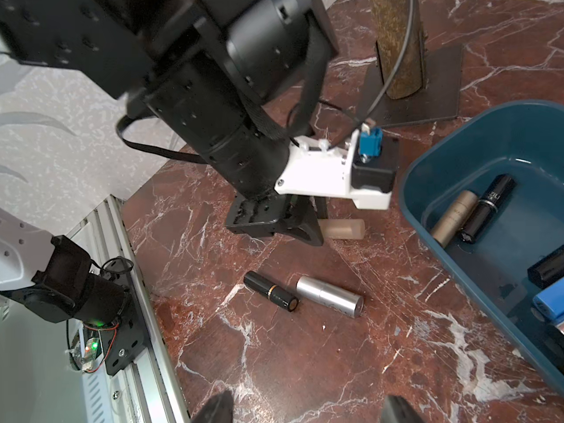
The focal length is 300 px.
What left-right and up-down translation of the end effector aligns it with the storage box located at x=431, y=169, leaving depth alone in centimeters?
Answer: right 13.1 centimetres, up 1.0 centimetres
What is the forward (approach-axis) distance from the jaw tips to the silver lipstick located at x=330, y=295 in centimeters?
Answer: 20.0 centimetres
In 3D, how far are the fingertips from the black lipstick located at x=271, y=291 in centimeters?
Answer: 26.4 centimetres
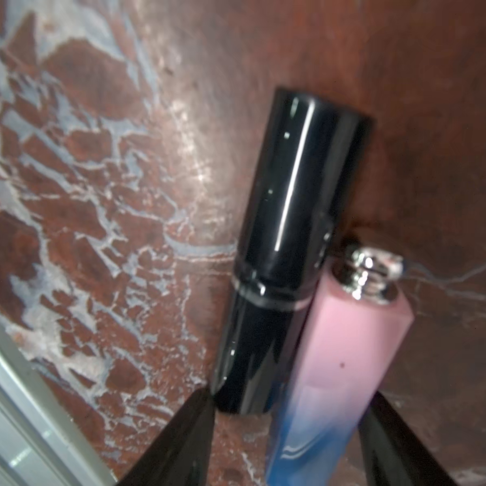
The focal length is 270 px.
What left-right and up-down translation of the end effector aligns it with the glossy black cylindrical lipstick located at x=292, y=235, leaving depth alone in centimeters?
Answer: right 0.1 centimetres, up 6.5 centimetres
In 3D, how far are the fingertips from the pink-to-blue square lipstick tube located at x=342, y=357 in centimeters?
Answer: 4.3 centimetres
